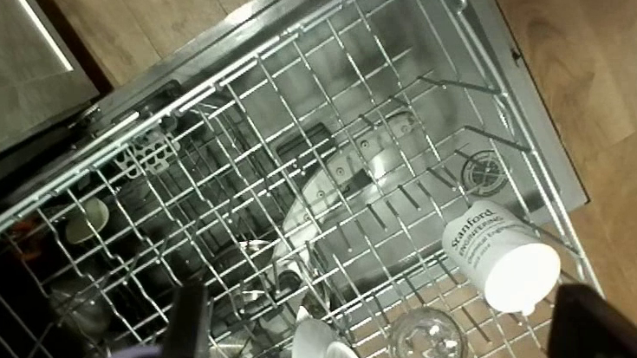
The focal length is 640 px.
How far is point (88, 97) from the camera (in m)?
1.148
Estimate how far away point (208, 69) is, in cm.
102.4
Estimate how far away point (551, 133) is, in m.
1.056
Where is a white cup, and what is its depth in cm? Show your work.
Position in the image: (496, 256)
Opposite edges: (457, 217), (545, 298)
Apparent size = √((545 - 457)² + (298 - 217)²) = 120 px
Real size ≈ 11.9 cm
Distance = focal length · real size / apparent size = 640 · 11.9 / 120 = 63.5 cm
